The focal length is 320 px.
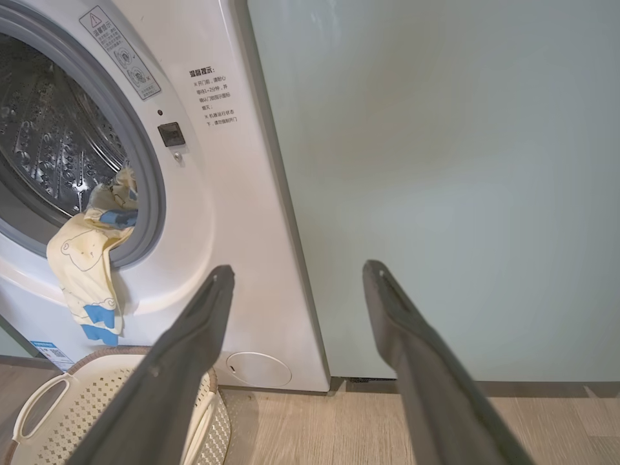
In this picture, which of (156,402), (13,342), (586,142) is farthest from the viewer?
(13,342)

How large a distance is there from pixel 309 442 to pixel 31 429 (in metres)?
0.451

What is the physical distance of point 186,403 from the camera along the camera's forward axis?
0.069 m

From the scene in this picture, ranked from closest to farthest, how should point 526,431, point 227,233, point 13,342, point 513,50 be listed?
point 513,50
point 227,233
point 526,431
point 13,342

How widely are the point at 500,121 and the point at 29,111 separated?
28.46 inches

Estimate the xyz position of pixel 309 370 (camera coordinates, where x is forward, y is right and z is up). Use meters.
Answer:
(0.508, 0.000, -0.225)

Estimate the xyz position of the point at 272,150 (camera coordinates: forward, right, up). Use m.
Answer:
(0.294, -0.034, 0.076)

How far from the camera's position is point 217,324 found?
8.7 centimetres

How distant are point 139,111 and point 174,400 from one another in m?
0.317

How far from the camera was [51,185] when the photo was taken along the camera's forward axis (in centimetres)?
56.5

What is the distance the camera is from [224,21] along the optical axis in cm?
23.4

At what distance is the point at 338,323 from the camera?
16.78 inches

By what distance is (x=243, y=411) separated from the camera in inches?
22.33

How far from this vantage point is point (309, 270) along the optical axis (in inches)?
14.76

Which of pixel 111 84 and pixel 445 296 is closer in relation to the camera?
pixel 111 84

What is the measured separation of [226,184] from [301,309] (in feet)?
0.646

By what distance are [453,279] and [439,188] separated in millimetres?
121

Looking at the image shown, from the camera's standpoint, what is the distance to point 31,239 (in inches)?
17.41

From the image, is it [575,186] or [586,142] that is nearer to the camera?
[586,142]

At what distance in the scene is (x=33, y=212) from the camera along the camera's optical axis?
0.474 meters

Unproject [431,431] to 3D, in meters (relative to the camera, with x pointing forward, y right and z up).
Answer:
(0.064, 0.025, -0.041)

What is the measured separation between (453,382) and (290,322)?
1.280 ft

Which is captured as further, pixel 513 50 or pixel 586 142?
pixel 586 142
